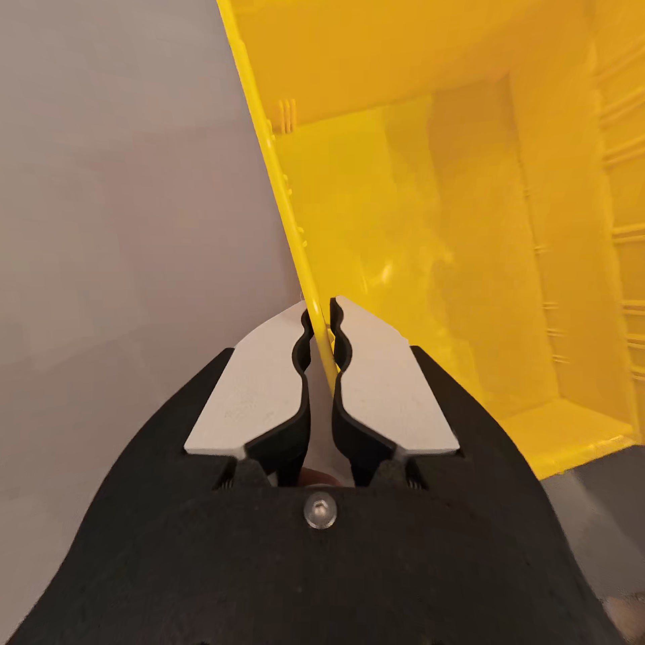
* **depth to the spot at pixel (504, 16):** 15.7 centimetres
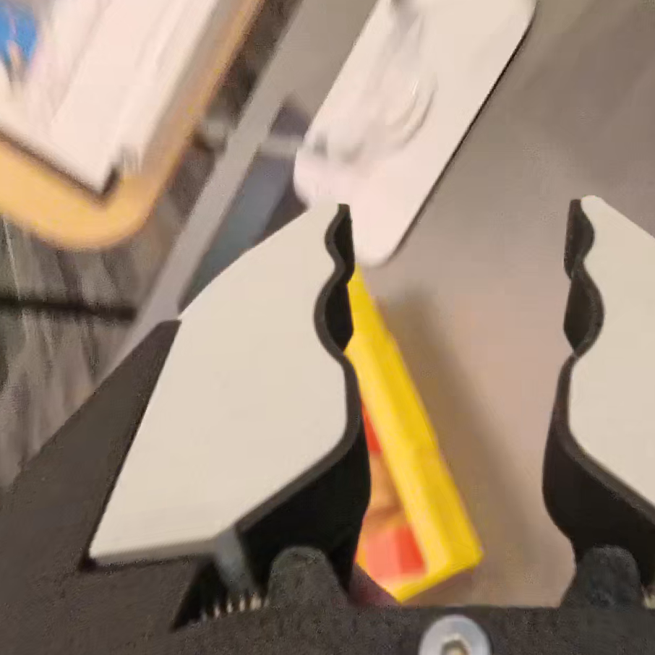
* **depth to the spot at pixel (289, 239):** 11.3 centimetres
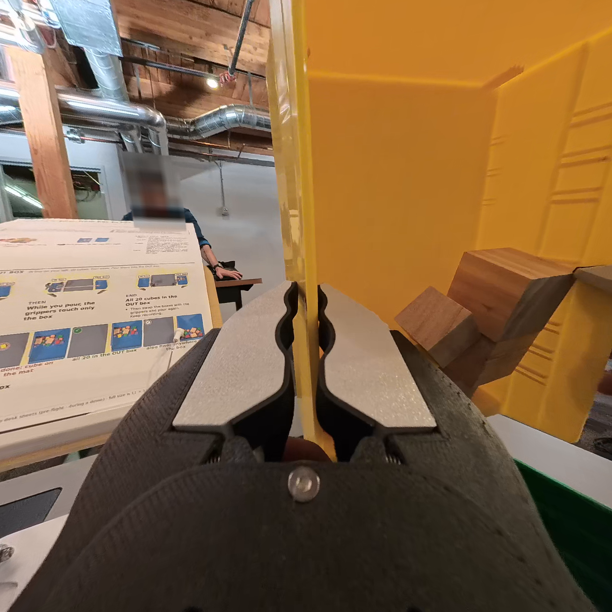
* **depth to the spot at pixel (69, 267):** 32.3 centimetres
